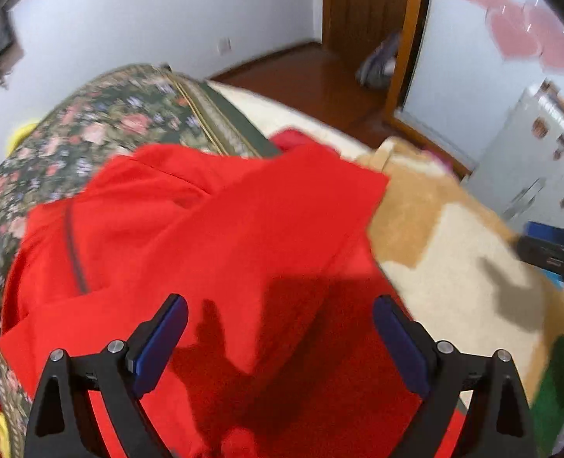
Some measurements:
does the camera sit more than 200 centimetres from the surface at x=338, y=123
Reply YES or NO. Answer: NO.
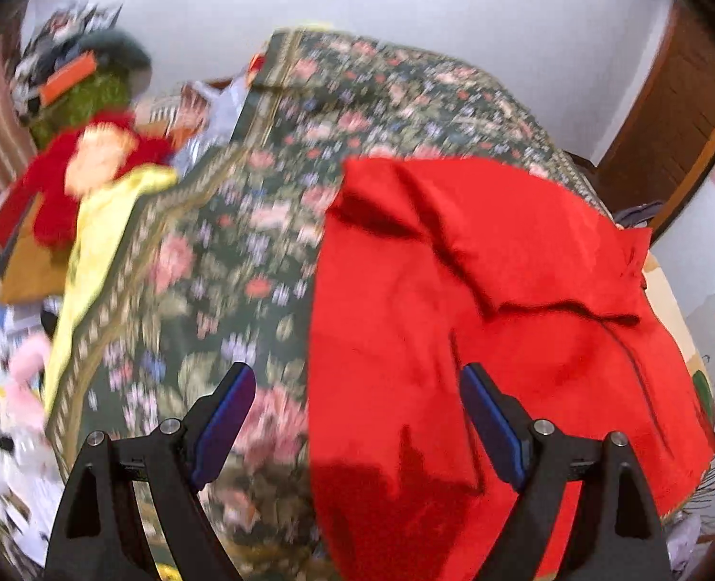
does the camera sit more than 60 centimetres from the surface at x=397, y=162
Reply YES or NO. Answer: NO.
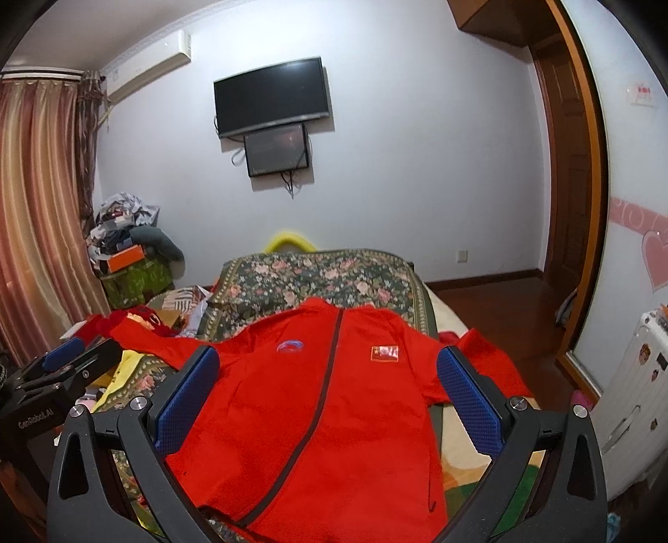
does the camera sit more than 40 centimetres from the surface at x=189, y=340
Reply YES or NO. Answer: YES.
